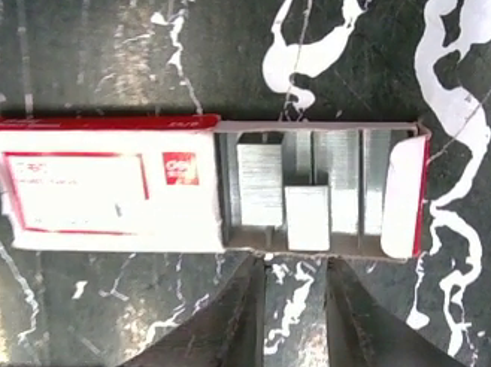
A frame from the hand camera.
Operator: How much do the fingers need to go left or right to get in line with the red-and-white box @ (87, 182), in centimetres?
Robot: The lateral offset of the red-and-white box @ (87, 182) from the gripper fingertips is 6.0 centimetres to the left.
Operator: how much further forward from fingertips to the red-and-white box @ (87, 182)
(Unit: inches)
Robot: The gripper's remaining advance to be level with the red-and-white box @ (87, 182) is 1.2 inches.
